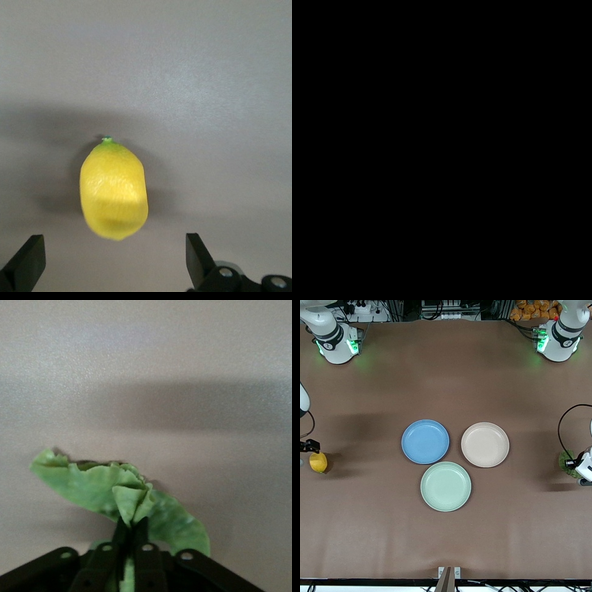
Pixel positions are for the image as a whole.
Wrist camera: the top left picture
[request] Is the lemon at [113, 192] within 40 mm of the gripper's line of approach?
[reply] Yes.
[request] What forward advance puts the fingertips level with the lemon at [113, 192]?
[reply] The gripper's remaining advance to be level with the lemon at [113, 192] is 2.0 cm.
